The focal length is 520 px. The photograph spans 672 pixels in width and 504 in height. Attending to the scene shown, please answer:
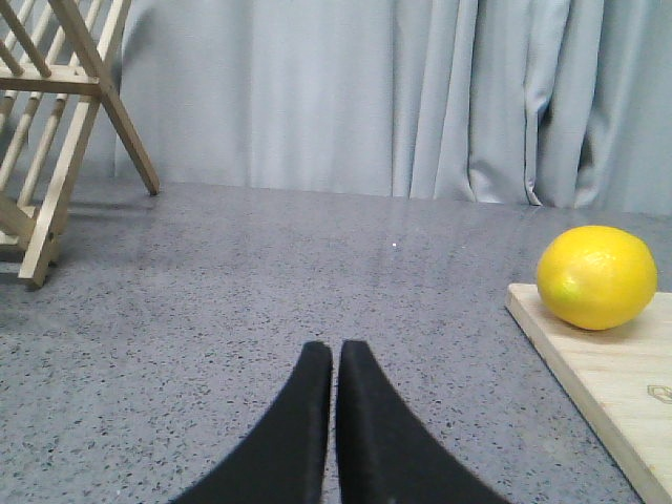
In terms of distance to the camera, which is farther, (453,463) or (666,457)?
(666,457)

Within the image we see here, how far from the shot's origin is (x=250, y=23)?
2.130ft

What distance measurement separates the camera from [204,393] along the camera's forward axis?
10.93 inches

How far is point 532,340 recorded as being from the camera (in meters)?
0.344

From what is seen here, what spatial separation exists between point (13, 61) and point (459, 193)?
526 mm

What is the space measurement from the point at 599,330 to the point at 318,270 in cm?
21.8

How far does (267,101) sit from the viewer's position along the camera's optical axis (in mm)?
680

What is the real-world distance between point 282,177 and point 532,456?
20.61 inches

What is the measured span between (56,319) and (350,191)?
1.439 ft

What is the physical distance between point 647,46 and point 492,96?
0.203m

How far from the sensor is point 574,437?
0.264 meters

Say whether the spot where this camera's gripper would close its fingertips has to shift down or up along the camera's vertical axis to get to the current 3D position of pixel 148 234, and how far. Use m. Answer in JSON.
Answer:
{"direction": "up", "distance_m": 0.029}

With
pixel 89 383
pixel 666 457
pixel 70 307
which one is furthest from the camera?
pixel 70 307

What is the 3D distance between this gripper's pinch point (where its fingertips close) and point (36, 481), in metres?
0.173

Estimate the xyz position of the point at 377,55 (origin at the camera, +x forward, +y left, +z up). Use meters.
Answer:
(0.655, -0.051, 0.222)

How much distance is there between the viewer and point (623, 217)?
2.234 feet

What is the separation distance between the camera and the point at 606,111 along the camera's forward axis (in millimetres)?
678

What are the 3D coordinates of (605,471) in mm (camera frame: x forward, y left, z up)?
(242, -125, -112)

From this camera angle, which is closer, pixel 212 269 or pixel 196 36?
pixel 212 269

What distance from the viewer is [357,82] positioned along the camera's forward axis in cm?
66.6

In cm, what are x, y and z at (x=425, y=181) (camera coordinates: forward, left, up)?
(70.7, -12.2, 6.8)

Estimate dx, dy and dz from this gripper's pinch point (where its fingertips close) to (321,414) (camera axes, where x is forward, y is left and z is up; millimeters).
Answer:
(-33, 2, 4)

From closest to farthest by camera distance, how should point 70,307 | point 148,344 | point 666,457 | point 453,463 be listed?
1. point 453,463
2. point 666,457
3. point 148,344
4. point 70,307

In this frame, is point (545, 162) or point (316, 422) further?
point (545, 162)

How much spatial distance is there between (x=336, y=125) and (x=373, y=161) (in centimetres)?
6.9

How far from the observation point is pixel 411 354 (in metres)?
0.328

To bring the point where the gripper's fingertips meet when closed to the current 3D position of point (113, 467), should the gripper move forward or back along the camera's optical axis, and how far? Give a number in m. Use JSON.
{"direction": "forward", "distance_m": 0.109}
